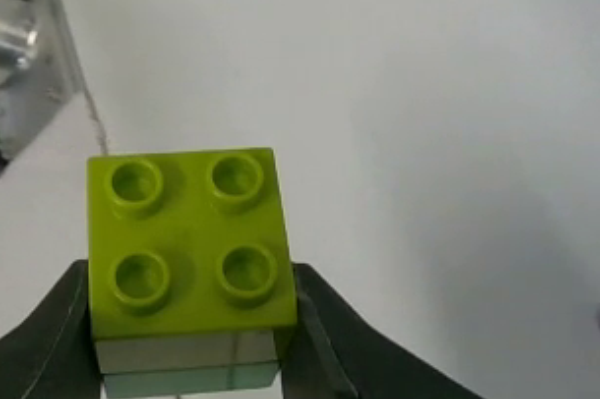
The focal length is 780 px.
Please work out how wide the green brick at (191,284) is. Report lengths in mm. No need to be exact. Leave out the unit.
30
